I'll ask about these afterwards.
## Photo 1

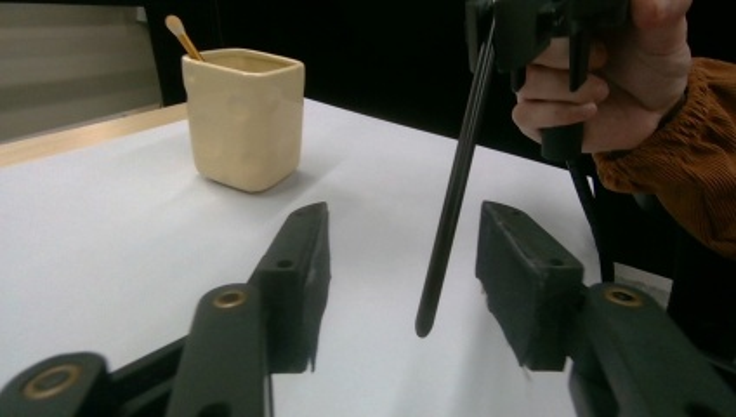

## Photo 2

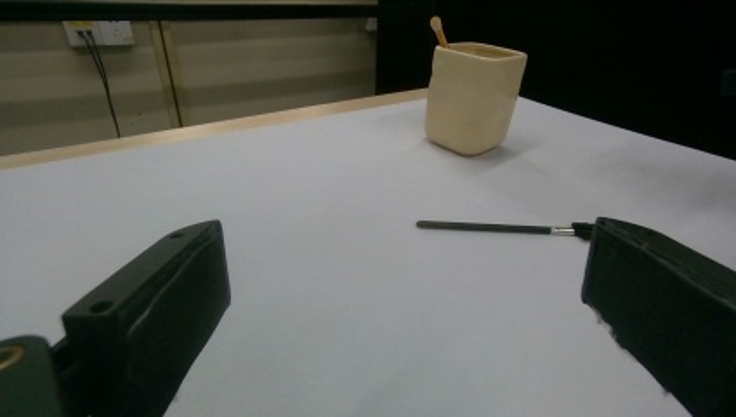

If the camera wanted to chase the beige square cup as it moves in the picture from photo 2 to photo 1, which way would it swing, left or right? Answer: left
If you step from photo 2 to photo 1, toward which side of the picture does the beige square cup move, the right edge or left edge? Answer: left edge
